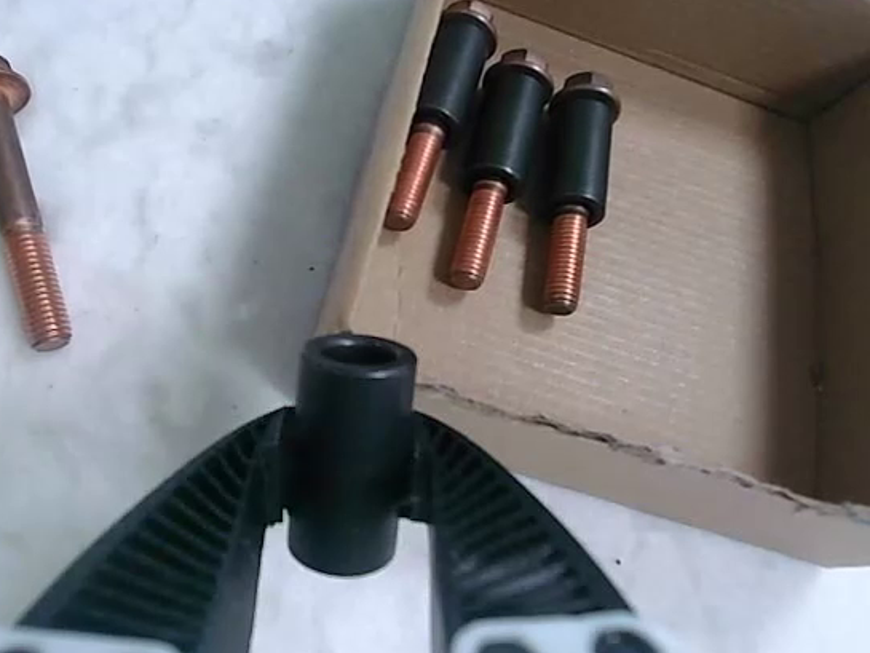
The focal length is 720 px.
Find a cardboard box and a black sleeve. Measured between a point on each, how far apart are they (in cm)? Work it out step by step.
Cardboard box: pixel (743, 294), depth ≈ 21.6 cm
Black sleeve: pixel (355, 404), depth ≈ 11.5 cm
Gap in the image plane ≈ 11.5 cm
Depth gap = 21.6 − 11.5 = 10.1 cm
Total distance = √(gap in the image plane² + depth gap²) = √(11.5² + 10.1²) = 15.3 cm
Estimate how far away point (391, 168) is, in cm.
14.6
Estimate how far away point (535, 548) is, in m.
0.094
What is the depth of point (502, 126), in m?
0.197
